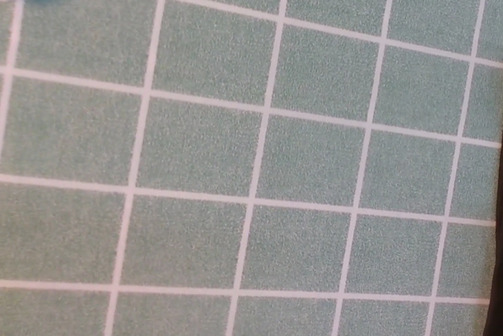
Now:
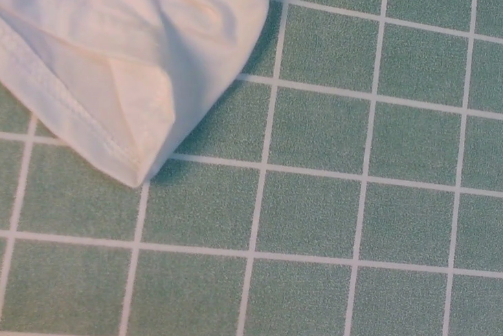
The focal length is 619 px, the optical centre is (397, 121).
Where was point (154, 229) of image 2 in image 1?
[30, 54]
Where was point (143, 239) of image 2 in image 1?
[17, 64]
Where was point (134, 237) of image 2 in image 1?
[6, 62]
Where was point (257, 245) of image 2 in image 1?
[153, 83]
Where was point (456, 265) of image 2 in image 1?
[375, 121]
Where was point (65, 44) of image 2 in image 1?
out of view
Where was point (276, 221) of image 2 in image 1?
[177, 57]
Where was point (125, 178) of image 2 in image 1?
out of view
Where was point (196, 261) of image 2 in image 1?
[81, 95]
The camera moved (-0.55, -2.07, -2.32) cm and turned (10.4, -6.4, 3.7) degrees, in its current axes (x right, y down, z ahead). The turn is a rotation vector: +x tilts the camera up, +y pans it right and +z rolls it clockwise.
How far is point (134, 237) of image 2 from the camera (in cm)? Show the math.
Same point in image 1: (6, 62)
Lens distortion: small
Without the rotation = (6, 62) rotated by (-10.4, 6.4, -3.7) degrees = (97, 197)
Parallax in y = 197 − 237 = -40 px
Pixels from centre = 197 − 121 = 76 px
Depth = (focal length × move down − pixels from centre × move ahead) / parallax = (619 × (-2.07) − 76 × (-2.32)) / (-40) = (-1281.33 − (-176.32)) / (-40) = -1105.01 / (-40) = 27.6 cm
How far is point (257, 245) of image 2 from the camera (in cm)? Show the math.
Same point in image 1: (153, 83)
Lens distortion: small
Without the rotation = (153, 83) rotated by (-10.4, 6.4, -3.7) degrees = (230, 208)
Parallax in y = 208 − 245 = -37 px
Pixels from centre = 208 − 121 = 87 px
Depth = (focal length × move down − pixels from centre × move ahead) / parallax = (619 × (-2.07) − 87 × (-2.32)) / (-37) = (-1281.33 − (-201.84)) / (-37) = -1079.49 / (-37) = 29.2 cm
